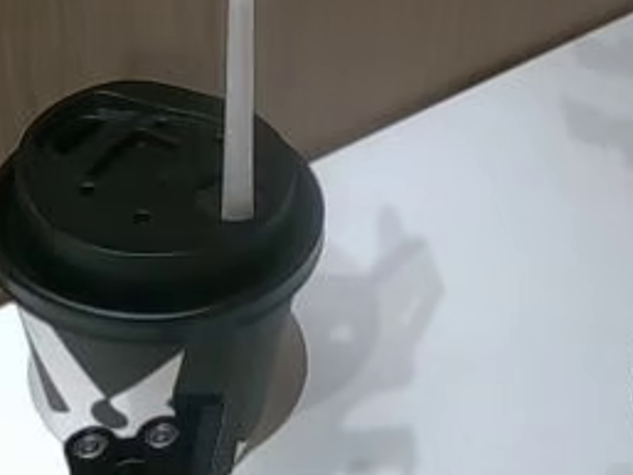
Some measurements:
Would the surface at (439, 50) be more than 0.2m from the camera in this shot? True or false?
true

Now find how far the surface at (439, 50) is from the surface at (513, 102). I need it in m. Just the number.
0.054

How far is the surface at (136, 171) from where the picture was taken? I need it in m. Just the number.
0.261

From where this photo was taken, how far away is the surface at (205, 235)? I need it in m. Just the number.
0.246

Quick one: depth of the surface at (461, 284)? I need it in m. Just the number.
0.392

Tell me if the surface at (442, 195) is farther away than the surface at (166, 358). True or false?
true

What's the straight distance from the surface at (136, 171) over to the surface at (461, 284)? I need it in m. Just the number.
0.172

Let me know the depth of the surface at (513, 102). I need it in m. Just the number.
0.497

